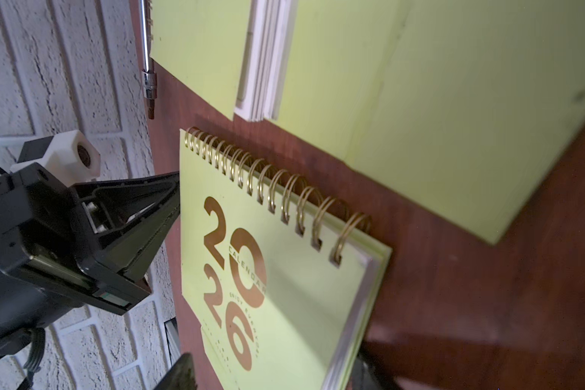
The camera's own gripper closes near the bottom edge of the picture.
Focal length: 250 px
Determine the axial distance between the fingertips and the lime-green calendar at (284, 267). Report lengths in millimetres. 26
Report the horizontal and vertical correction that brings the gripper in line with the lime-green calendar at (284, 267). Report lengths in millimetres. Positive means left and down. (-3, -24)
